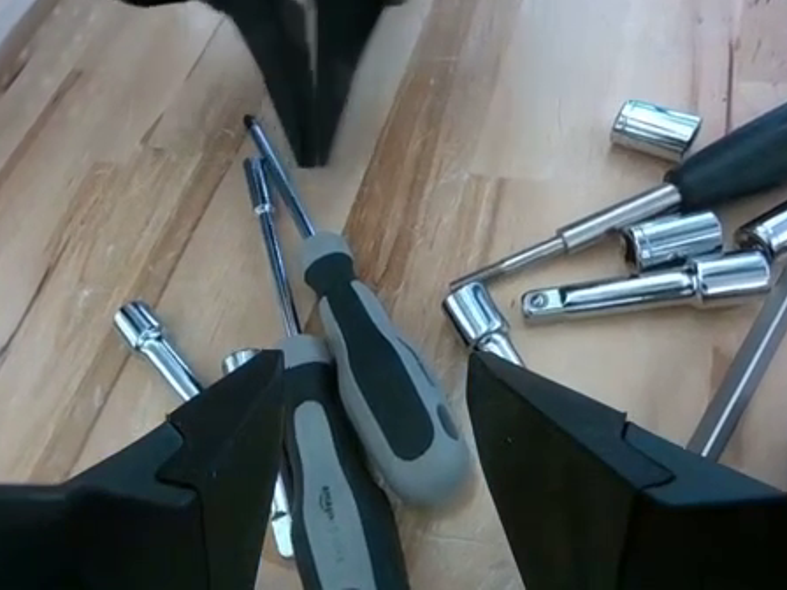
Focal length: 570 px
**Question:** Fingertips to the grey-handled screwdrivers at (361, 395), what's the distance (inches)?
**Answer:** 2.7 inches

